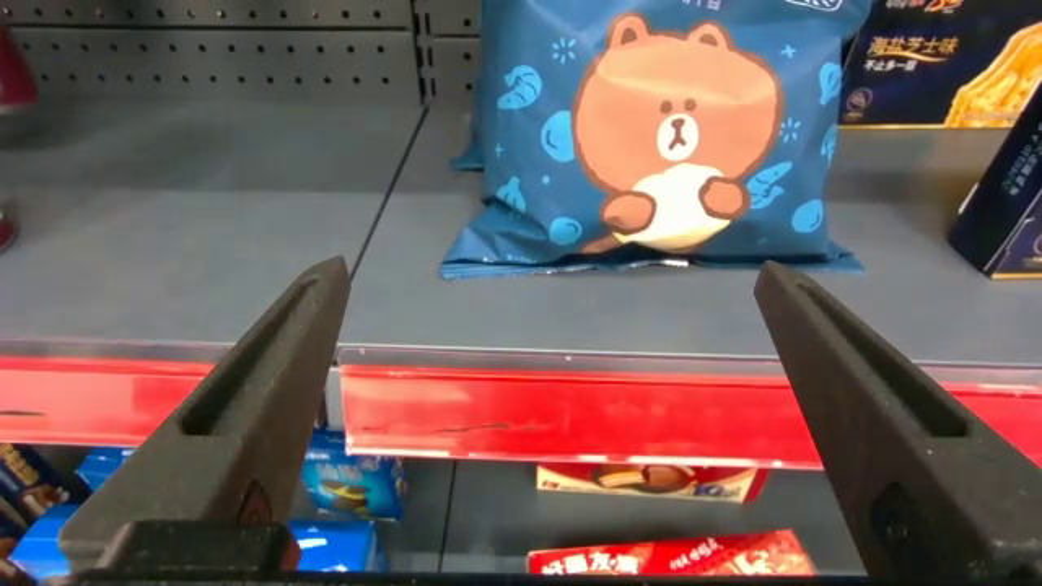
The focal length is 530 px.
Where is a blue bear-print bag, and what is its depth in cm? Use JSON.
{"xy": [656, 104], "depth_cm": 25.8}
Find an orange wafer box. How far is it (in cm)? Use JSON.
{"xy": [766, 554], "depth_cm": 47.7}
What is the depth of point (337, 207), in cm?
33.1
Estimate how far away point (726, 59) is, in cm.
24.0
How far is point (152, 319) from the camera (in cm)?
24.7
